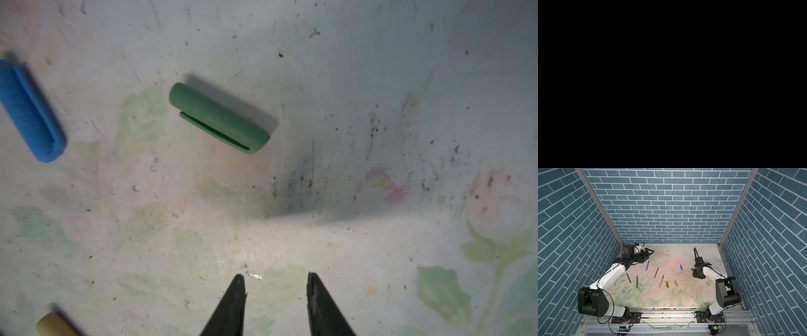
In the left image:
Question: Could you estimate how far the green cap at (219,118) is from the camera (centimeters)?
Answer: about 10.4 centimeters

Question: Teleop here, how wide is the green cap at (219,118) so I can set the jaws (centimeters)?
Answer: about 1.8 centimeters

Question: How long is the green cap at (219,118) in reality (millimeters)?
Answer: about 58 millimeters

